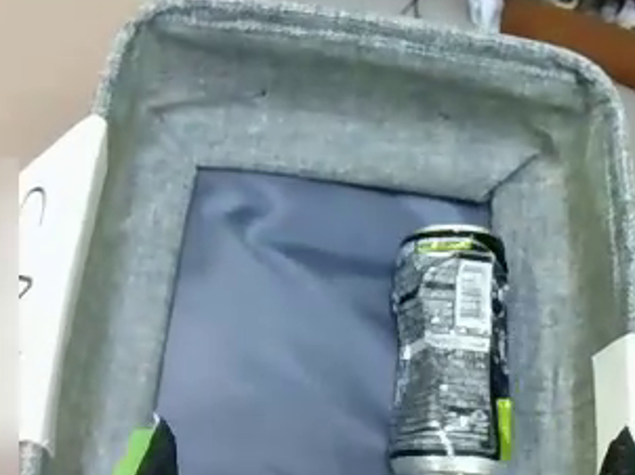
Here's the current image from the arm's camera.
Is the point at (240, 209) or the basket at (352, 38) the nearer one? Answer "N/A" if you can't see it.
The basket at (352, 38).
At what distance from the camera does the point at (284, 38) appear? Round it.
0.32 m.
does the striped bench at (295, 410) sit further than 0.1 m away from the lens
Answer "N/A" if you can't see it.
N/A
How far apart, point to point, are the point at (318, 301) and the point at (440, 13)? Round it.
1.33 m.
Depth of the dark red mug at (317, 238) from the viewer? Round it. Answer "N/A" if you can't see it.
N/A
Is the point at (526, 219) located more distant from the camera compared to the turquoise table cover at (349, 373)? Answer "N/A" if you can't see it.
N/A
